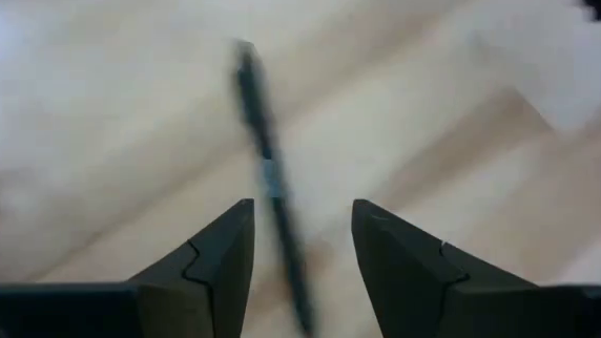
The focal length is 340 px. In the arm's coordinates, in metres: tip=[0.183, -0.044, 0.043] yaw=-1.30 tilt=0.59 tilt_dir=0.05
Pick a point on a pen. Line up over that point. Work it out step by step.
Pen: pixel (269, 172)
Where the gripper would land: (279, 219)
Gap right in the picture ≈ -0.005 m
Gap up in the picture ≈ 0.022 m
Picture right, in the arm's axes = (cos(yaw), sin(yaw)) = (cos(-1.30), sin(-1.30)) = (0.267, -0.964)
Picture up, in the arm's axes = (-sin(yaw), cos(yaw)) = (0.964, 0.267)
Move = gap right × picture right + gap up × picture up = -0.005 × (0.267, -0.964) + 0.022 × (0.964, 0.267) = (0.020, 0.011) m
Target = tip + move = (0.183, -0.044) + (0.020, 0.011) = (0.203, -0.033) m
Length of the move = √(0.020² + 0.011²) = 0.023 m
Lined up already (within 0.02 m)? 0.023 ≥ 0.02, so no
